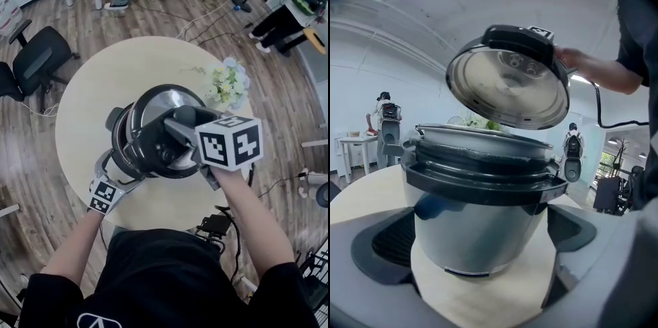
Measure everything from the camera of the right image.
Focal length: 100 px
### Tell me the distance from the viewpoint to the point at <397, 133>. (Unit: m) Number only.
1.25

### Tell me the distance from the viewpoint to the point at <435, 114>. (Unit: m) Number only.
2.87

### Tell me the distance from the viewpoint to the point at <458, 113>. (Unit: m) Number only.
3.79

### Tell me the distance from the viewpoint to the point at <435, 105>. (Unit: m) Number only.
2.73

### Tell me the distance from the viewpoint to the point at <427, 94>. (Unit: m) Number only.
2.35

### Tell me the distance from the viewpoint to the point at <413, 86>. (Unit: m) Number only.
1.83

